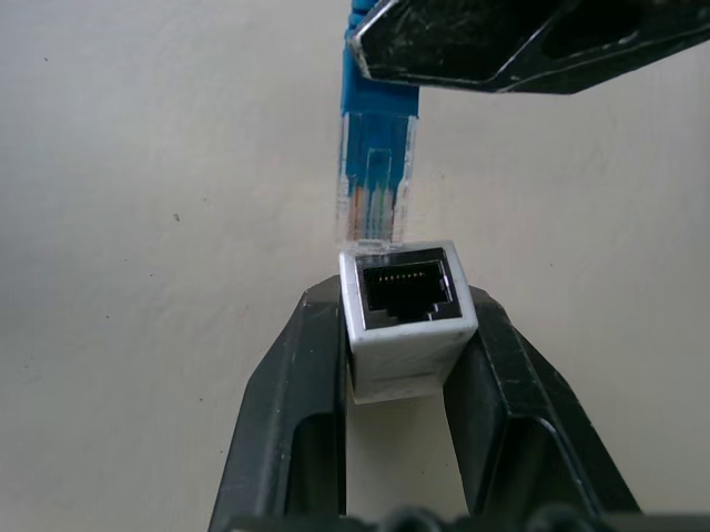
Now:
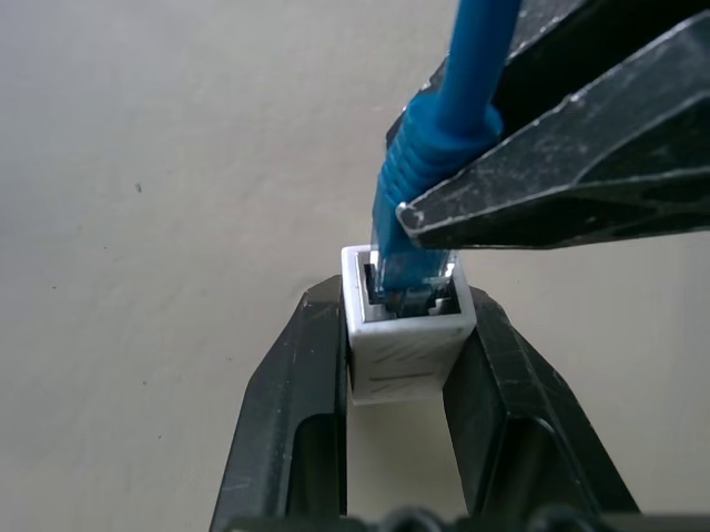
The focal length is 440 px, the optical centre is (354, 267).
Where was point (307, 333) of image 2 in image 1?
on the gripper
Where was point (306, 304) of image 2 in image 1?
on the gripper
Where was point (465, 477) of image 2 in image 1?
on the gripper
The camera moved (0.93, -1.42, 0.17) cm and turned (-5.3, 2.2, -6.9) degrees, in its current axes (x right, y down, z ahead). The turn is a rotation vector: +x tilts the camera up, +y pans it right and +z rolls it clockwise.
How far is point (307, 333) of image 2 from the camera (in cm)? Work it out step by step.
In image 1: it moves with the camera, so can't triangulate
Estimated depth ≈ 7.4 cm
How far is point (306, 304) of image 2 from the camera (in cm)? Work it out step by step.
In image 1: it moves with the camera, so can't triangulate
Estimated depth ≈ 8.2 cm
